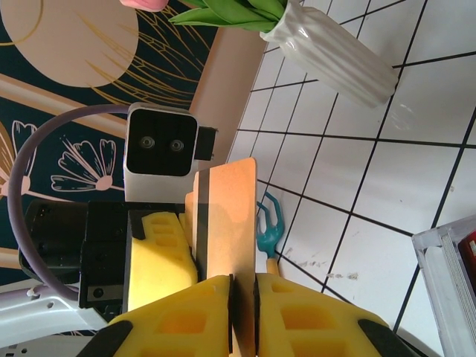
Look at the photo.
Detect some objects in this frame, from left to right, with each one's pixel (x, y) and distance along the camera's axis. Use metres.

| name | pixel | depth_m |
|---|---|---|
| teal garden fork | [267, 241] | 0.490 |
| white ceramic vase | [306, 36] | 0.301 |

